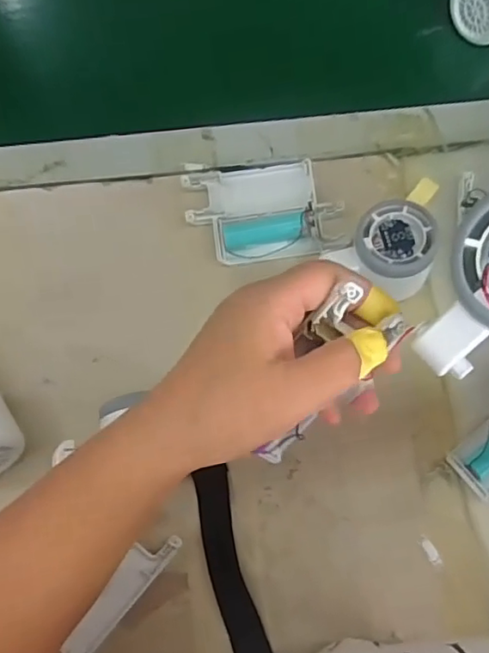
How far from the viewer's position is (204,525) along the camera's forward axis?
1.289 ft

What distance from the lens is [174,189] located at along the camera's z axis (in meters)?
0.482

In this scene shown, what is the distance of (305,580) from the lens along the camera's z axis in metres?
0.379

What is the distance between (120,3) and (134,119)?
5.12 inches

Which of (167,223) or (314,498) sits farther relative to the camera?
(167,223)

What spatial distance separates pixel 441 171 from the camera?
1.537 ft

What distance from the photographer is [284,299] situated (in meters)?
0.240

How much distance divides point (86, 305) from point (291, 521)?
233 millimetres

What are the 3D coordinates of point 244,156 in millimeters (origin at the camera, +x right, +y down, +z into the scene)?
(1, -139, 496)

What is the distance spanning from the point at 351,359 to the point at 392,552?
8.44 inches

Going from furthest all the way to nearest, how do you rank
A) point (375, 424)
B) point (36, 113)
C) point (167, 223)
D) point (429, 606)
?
point (36, 113), point (167, 223), point (375, 424), point (429, 606)

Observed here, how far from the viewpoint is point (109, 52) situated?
2.595 feet

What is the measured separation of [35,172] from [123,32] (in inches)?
14.40

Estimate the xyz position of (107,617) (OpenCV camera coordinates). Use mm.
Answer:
(-94, 199, 372)

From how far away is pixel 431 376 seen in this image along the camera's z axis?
421 mm

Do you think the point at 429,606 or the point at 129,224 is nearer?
the point at 429,606

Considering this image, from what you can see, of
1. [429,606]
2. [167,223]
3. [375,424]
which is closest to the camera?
[429,606]

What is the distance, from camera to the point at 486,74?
537mm

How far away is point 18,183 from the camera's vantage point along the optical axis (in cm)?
49.8

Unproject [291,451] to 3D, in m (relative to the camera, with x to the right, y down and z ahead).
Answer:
(0.035, 0.093, 0.409)

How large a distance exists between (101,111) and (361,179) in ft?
1.542

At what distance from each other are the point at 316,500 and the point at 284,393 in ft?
0.645

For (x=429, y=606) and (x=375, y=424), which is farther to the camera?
(x=375, y=424)
